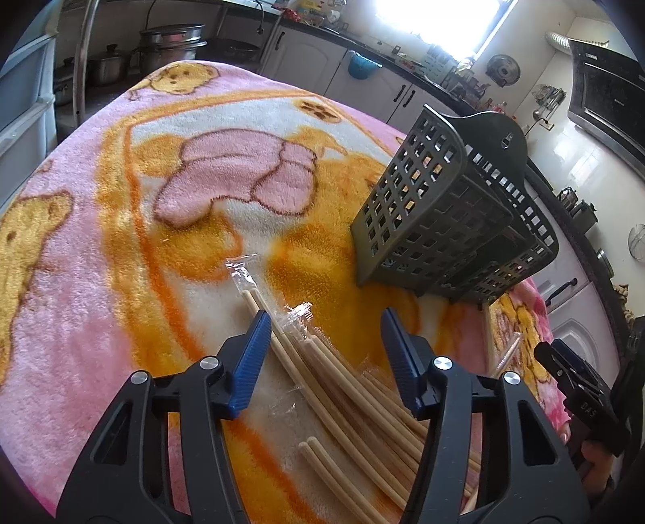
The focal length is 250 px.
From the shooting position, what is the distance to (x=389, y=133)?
1.532 ft

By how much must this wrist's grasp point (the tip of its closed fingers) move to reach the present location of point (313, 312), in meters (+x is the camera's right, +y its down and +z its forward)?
(-0.005, -0.001, 0.020)

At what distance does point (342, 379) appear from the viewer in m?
0.121

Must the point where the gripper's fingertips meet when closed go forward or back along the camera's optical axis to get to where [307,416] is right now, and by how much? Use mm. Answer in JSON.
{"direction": "back", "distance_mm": 20}

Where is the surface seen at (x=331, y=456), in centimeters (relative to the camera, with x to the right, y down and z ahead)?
(0.5, 10.6, 10.1)

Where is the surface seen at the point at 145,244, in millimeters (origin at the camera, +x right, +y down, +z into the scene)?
(-110, -8, 127)

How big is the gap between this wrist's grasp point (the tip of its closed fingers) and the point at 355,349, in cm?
3.5

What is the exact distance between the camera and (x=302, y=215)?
19.8cm

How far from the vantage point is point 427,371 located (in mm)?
73

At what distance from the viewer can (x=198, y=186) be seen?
0.171 m

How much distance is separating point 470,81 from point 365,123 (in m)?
1.689

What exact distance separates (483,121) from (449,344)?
0.184 meters

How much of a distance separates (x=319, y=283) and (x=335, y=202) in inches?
3.72

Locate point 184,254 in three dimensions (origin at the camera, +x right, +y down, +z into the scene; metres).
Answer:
(-0.084, -0.002, 0.136)

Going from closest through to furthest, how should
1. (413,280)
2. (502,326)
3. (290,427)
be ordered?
(290,427)
(413,280)
(502,326)

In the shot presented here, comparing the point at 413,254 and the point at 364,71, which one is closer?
the point at 413,254

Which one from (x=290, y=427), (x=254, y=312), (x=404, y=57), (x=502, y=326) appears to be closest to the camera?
(x=290, y=427)

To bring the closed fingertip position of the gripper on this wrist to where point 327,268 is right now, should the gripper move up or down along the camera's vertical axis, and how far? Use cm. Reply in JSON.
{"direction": "up", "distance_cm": 2.7}

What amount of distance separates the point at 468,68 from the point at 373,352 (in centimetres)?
206.6

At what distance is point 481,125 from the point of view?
0.144 meters

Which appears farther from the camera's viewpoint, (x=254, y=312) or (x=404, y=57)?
(x=404, y=57)

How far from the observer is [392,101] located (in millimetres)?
1181

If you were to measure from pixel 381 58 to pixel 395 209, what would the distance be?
1368 millimetres

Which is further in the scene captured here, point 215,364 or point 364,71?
point 364,71

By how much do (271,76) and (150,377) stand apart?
158.5cm

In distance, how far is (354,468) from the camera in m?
0.099

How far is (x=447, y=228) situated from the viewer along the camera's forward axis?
0.459ft
